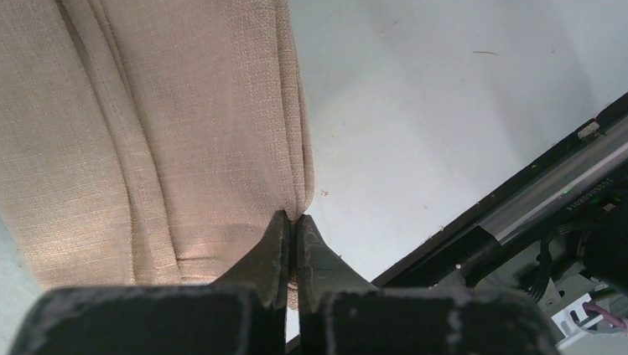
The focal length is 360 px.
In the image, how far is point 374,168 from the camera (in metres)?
0.21

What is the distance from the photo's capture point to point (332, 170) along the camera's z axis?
0.682 ft

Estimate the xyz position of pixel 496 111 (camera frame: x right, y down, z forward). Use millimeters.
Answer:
(108, -39, 216)

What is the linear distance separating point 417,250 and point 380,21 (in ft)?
0.47

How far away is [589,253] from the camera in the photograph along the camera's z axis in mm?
238

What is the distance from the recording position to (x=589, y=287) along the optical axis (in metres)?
0.27

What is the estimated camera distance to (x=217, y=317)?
0.106ft

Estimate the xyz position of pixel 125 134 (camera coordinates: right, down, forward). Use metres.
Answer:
(-0.094, -0.021, 0.175)

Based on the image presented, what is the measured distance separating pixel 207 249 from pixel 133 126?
7.5 cm

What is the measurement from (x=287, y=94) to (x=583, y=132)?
20.3cm

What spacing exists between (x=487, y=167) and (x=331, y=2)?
0.448 ft

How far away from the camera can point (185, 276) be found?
0.660 feet

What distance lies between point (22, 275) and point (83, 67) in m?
0.12

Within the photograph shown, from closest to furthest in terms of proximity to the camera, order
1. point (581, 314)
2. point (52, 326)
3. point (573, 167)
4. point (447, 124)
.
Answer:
point (52, 326), point (447, 124), point (573, 167), point (581, 314)

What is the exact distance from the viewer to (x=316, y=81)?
7.47 inches

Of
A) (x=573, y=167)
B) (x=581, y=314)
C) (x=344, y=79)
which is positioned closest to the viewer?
(x=344, y=79)

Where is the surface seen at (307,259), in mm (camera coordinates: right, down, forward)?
(-2, 22, 95)

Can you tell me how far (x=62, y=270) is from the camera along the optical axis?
185mm

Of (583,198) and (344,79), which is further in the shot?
(583,198)

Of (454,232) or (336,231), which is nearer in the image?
(336,231)

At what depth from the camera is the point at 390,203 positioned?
223mm

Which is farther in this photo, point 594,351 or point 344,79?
point 594,351
